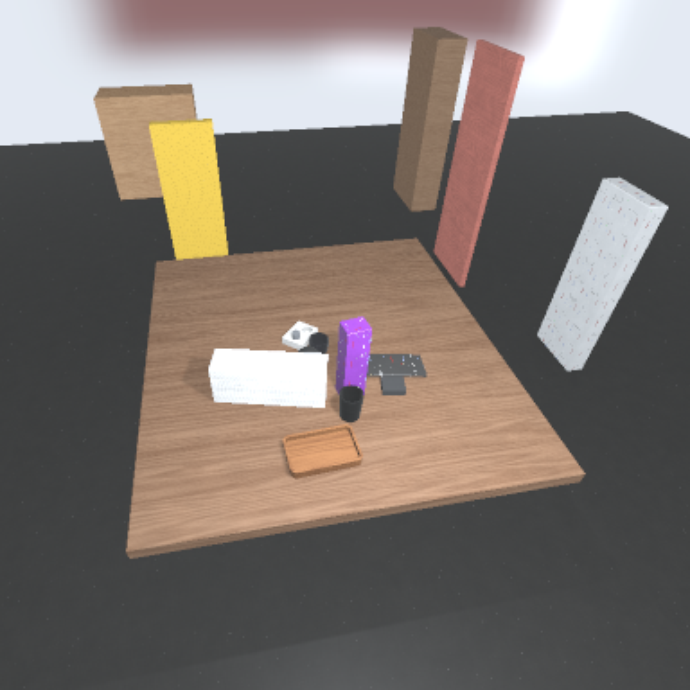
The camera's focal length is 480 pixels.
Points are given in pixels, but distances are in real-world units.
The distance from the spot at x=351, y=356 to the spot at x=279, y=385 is 15.6 cm.
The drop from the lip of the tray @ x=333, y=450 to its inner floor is 1.3 cm.
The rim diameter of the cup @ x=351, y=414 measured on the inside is 4.3 cm.
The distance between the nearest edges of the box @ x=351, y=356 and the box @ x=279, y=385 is 2.0 cm.
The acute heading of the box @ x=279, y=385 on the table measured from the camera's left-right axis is 1 deg.
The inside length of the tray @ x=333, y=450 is 12.8 cm.
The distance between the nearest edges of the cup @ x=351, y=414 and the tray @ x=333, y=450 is 1.8 cm.
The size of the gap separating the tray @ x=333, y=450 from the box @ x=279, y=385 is 6.3 cm.
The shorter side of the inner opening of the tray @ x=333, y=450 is 7.7 cm.
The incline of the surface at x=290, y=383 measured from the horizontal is 89 deg.
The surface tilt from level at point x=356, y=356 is 90 deg.
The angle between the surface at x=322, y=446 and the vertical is 90 deg.
